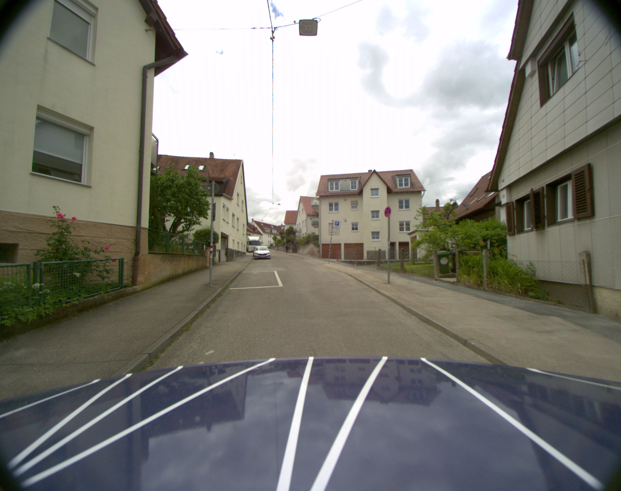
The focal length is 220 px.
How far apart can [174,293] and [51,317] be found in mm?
3015

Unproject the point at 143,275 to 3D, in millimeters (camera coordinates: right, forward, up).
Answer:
(-4751, 6171, -786)

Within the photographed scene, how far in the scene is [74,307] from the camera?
4.15 metres

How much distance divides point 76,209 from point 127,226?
100 cm

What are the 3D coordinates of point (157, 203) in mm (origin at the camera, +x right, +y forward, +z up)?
(-4979, 7046, 1435)

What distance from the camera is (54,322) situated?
368 centimetres

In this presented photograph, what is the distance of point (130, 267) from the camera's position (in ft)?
19.2

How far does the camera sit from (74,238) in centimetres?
498

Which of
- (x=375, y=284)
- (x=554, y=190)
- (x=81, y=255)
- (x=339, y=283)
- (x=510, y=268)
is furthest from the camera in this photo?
(x=339, y=283)

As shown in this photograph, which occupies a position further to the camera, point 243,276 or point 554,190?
point 243,276

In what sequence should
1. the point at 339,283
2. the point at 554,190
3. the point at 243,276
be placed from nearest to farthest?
the point at 554,190 → the point at 339,283 → the point at 243,276

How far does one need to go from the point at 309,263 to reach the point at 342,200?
11290mm

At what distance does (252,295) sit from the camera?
24.1 feet

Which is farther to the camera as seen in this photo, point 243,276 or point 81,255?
point 243,276

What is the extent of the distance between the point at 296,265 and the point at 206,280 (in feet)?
30.8

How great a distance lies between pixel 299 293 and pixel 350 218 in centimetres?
2169

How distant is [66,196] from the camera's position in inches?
192

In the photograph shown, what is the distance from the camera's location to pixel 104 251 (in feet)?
17.8

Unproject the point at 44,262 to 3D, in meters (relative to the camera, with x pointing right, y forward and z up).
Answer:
(-5.47, 4.46, -0.30)

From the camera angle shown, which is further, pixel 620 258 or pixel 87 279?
pixel 87 279

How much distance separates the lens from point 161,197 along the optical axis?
9526 millimetres

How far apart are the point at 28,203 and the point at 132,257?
2.04 metres

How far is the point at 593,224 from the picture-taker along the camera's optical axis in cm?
418
